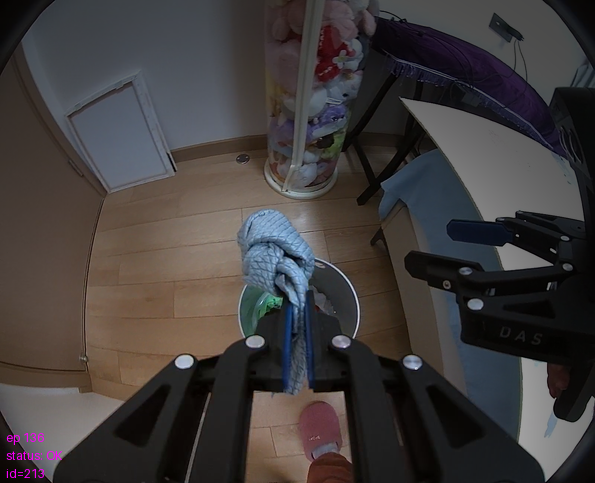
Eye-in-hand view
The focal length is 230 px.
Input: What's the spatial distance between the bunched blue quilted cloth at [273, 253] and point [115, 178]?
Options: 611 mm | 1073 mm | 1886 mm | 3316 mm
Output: 1073 mm
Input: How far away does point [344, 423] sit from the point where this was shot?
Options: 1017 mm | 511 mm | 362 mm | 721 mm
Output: 511 mm
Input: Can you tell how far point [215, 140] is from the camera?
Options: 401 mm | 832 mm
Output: 832 mm
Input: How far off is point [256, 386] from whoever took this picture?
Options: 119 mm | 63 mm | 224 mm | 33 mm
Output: 63 mm
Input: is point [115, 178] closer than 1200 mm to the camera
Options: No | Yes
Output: Yes
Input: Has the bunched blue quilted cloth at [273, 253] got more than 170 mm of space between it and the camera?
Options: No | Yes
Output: No
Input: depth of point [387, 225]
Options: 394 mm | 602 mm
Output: 602 mm
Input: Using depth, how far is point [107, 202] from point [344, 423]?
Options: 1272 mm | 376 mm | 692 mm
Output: 1272 mm
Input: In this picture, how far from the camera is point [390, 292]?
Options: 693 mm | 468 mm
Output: 693 mm
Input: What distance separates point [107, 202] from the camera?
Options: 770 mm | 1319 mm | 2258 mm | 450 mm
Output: 770 mm
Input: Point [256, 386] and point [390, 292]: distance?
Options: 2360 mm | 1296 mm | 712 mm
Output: 712 mm
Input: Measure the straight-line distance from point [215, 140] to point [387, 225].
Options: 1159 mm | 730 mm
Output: 730 mm
